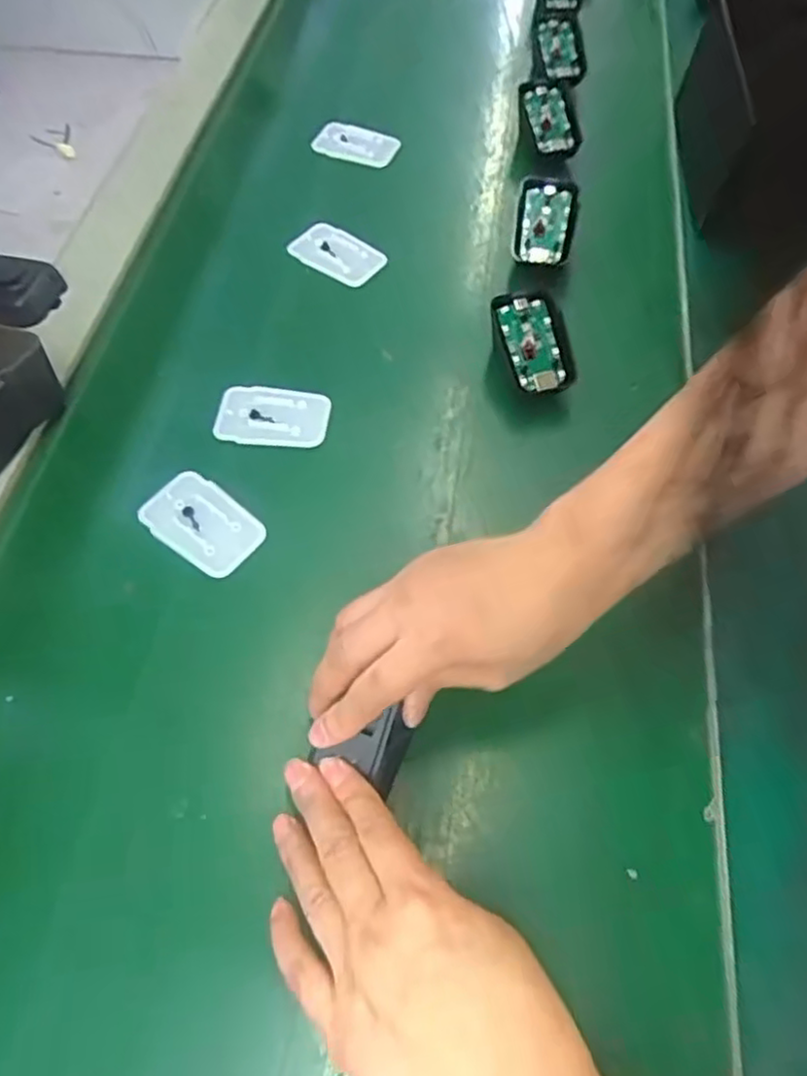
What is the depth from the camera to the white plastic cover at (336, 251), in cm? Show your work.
Edge pixels: (298, 235), (376, 274)
Physical size across the view ≈ 6.5 cm
Size in pixels = √((376 - 298)² + (274 - 235)²) = 87 px
Focal length ≈ 690 px
Depth = focal length × physical size / size in pixels = 690 × 6.5 / 87 = 51.6 cm
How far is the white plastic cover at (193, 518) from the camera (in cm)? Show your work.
Edge pixels: (159, 490), (244, 562)
Physical size across the view ≈ 6.5 cm
Size in pixels = √((244 - 159)² + (562 - 490)²) = 111 px
Depth = focal length × physical size / size in pixels = 690 × 6.5 / 111 = 40.4 cm
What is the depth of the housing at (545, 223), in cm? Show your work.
Edge pixels: (551, 179), (540, 266)
Physical size across the view ≈ 6.4 cm
Size in pixels = √((551 - 540)² + (266 - 179)²) = 88 px
Depth = focal length × physical size / size in pixels = 690 × 6.4 / 88 = 50.2 cm
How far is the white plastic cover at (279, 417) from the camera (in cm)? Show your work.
Edge pixels: (217, 412), (328, 423)
Physical size across the view ≈ 7.1 cm
Size in pixels = √((328 - 217)² + (423 - 412)²) = 112 px
Depth = focal length × physical size / size in pixels = 690 × 7.1 / 112 = 43.7 cm
